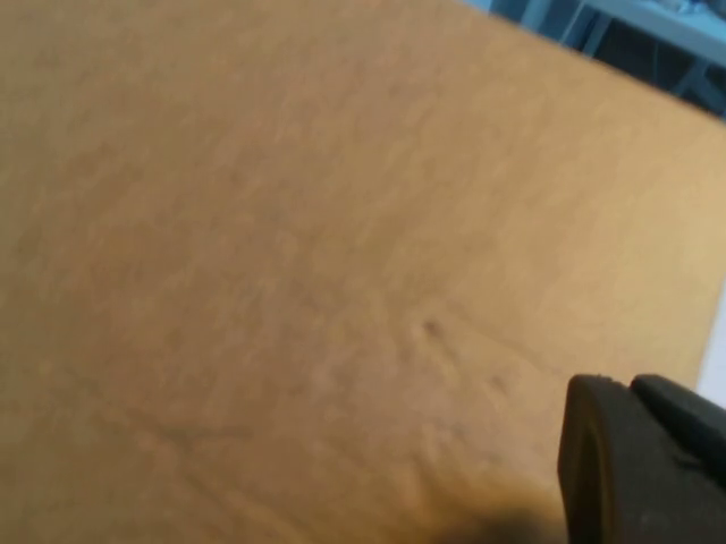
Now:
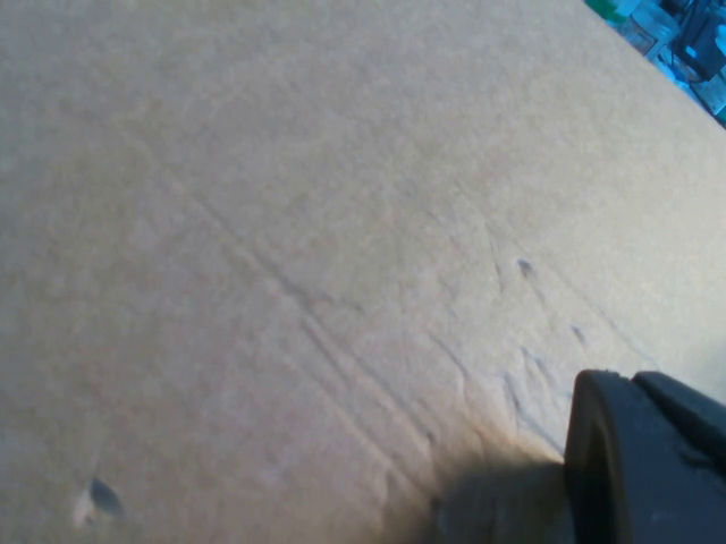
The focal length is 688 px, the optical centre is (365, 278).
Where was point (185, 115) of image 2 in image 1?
[44, 288]
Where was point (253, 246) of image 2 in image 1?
[123, 404]
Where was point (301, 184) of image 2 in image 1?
[172, 319]
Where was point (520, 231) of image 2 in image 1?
[421, 291]
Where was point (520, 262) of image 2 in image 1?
[423, 325]
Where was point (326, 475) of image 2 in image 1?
out of view
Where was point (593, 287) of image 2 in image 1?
[511, 325]
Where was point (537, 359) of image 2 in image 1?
[451, 426]
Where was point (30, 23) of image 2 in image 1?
out of view
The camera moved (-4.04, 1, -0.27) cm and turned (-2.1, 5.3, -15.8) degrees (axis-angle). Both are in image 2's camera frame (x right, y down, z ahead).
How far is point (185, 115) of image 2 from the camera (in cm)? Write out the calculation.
In image 1: (44, 288)
Lens distortion: small
Corrected for the turn = (44, 288) rotated by (2.1, -5.3, 15.8) degrees = (-24, 162)
Parallax in x = -24 - 185 = -209 px
Pixels from centre = -24 - 365 = -389 px
Depth = (focal length * move right - pixels from centre * move ahead) / parallax = (688 * (-4.04) - (-389) * (-0.27)) / (-209) = (-2779.52 - 105.03) / (-209) = -2884.55 / (-209) = 13.8 cm
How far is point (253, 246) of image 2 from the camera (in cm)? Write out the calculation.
In image 1: (123, 404)
Lens distortion: small
Corrected for the turn = (123, 404) rotated by (2.1, -5.3, 15.8) degrees = (28, 301)
Parallax in x = 28 - 253 = -225 px
Pixels from centre = 28 - 365 = -337 px
Depth = (focal length * move right - pixels from centre * move ahead) / parallax = (688 * (-4.04) - (-337) * (-0.27)) / (-225) = (-2779.52 - 90.99) / (-225) = -2870.51 / (-225) = 12.8 cm
